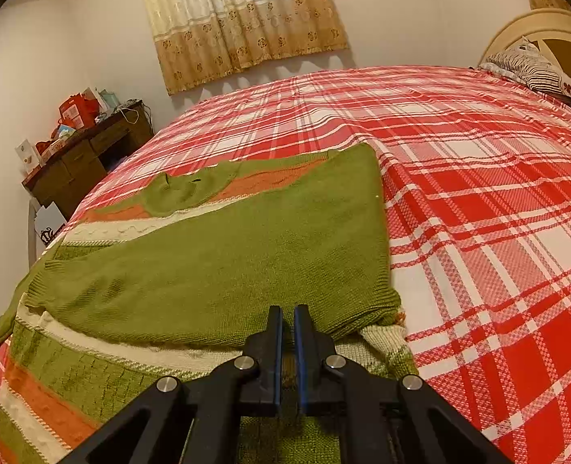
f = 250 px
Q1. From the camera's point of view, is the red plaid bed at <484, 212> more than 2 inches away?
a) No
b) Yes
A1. b) Yes

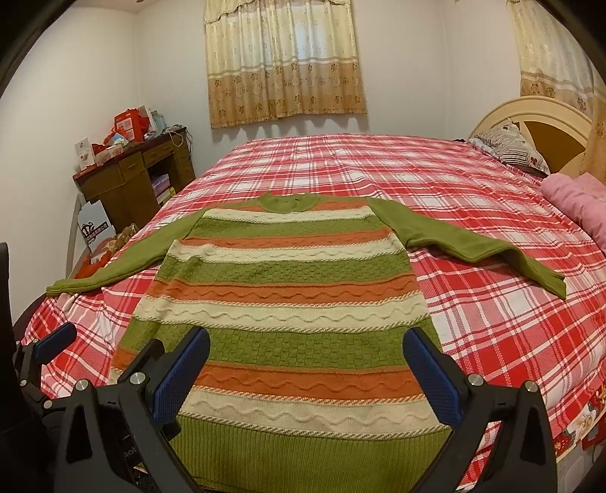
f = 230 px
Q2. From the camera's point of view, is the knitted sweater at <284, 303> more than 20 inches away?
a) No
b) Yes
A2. a) No

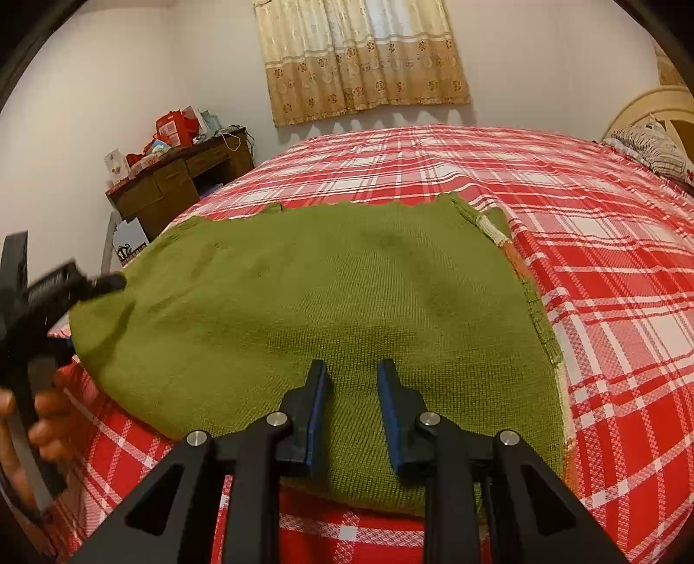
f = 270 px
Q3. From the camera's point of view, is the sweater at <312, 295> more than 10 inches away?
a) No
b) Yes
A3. a) No

